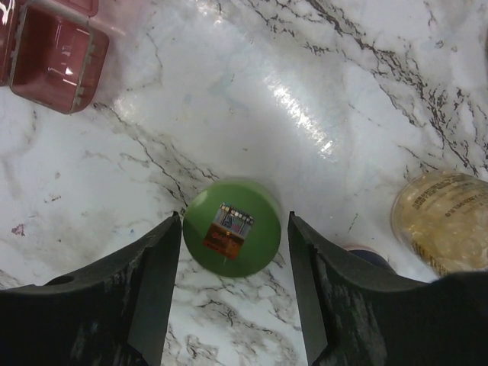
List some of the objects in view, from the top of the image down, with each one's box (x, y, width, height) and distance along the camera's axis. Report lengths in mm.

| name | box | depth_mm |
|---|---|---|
| pink plastic container | [0, 0, 109, 114] | 121 |
| clear plastic jar | [391, 172, 97, 103] | 137 |

